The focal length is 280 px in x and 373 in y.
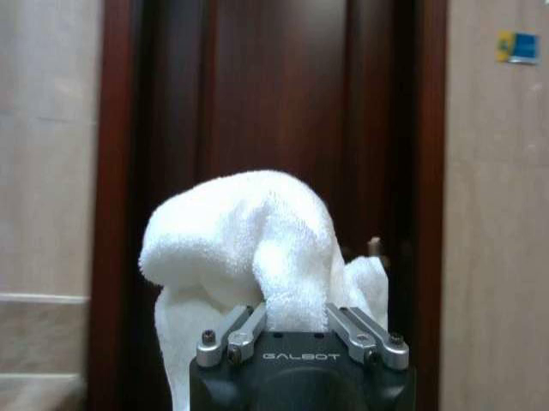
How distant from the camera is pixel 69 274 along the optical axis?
60.2 centimetres

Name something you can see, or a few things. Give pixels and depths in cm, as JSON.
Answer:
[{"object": "towel", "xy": [249, 248], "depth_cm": 19.3}]

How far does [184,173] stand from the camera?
731mm

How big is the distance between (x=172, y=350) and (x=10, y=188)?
638 millimetres

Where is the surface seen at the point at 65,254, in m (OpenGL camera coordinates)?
(-0.465, -0.076, -0.604)

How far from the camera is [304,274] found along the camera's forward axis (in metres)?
0.182

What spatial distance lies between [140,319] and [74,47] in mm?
496

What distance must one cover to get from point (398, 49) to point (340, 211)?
0.375 metres

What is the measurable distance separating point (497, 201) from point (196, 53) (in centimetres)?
84.3

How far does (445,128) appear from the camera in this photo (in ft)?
2.292

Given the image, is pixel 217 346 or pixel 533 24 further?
pixel 533 24

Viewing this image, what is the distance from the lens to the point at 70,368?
23.18 inches

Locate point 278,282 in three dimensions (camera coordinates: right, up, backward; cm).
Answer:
(-0.1, -3.5, -17.7)

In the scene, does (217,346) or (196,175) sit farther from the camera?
(196,175)

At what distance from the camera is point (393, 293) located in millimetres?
752

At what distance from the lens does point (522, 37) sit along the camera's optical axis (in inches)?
29.92

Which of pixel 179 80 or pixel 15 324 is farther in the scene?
pixel 179 80

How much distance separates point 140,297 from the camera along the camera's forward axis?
0.692 meters
